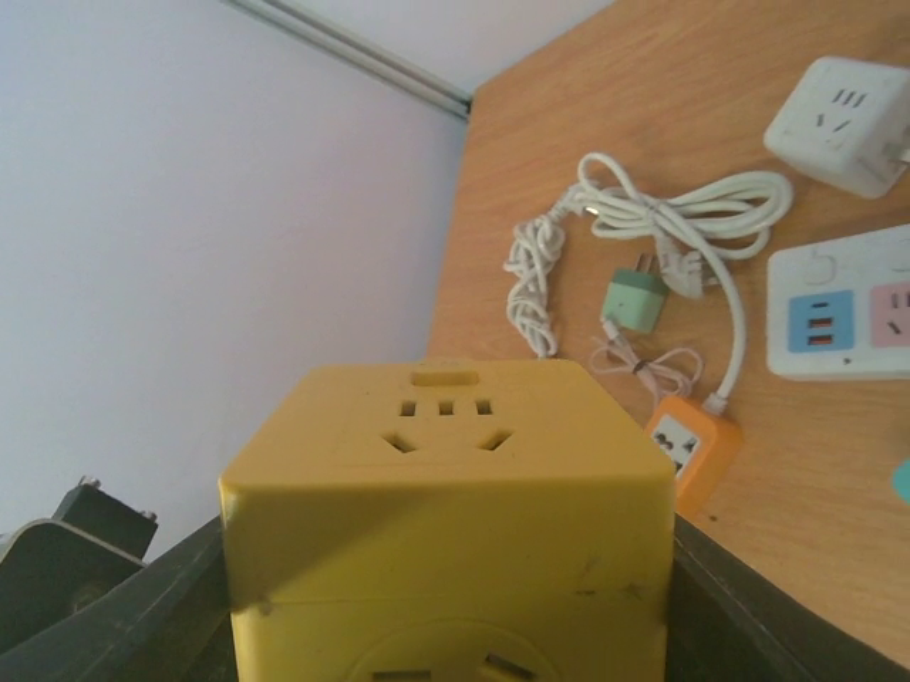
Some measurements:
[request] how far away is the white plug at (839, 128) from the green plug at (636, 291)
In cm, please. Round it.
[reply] 17
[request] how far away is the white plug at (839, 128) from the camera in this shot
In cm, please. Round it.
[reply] 30
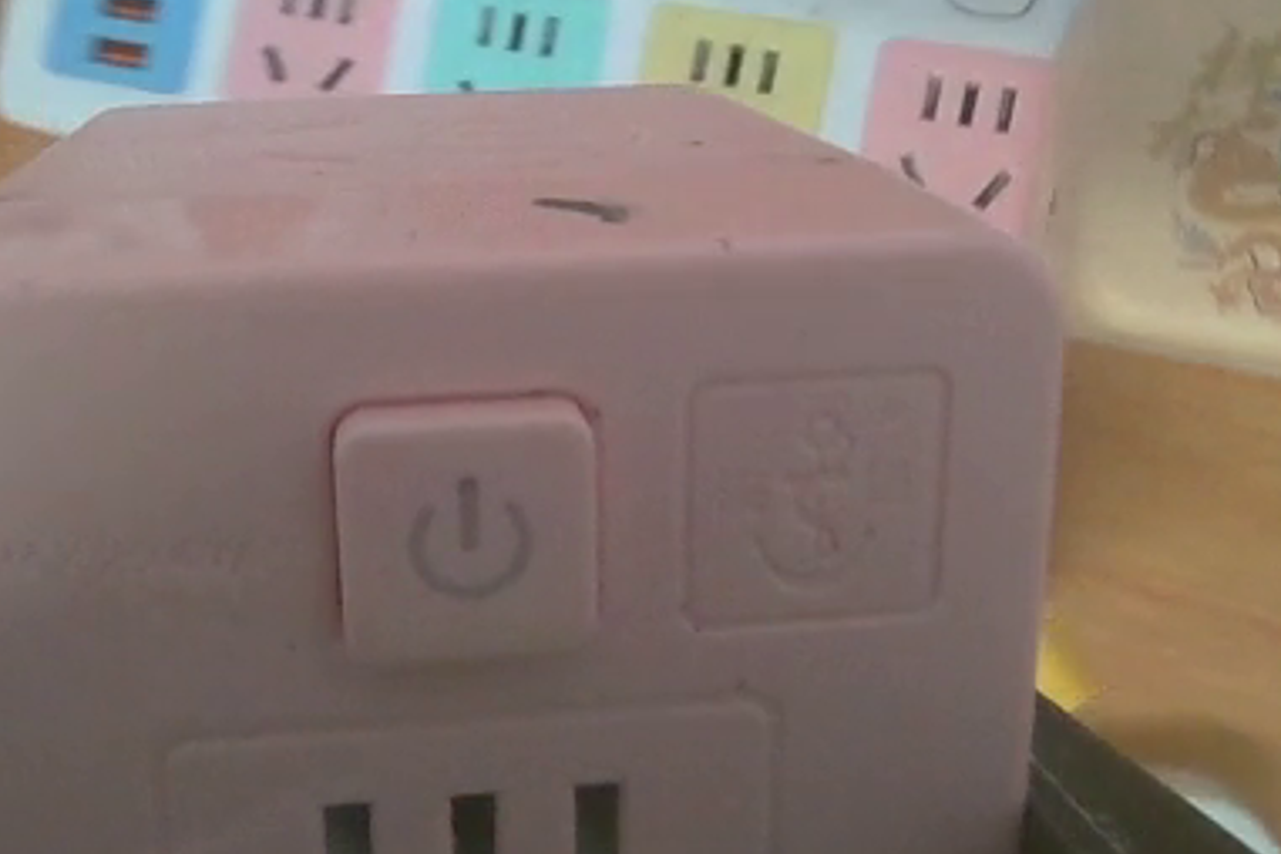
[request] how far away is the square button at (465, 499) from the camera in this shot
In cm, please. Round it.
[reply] 6
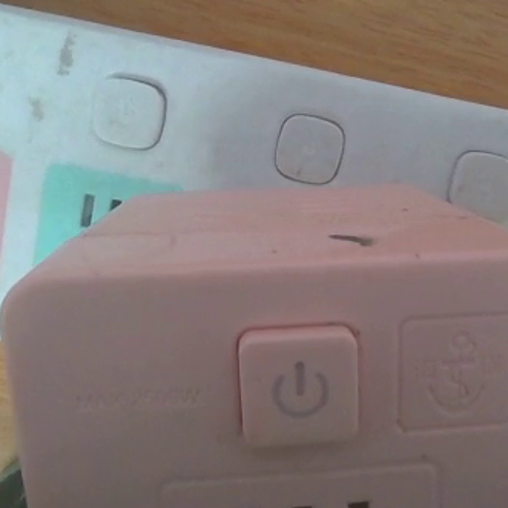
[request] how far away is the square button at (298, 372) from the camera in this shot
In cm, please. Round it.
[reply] 6
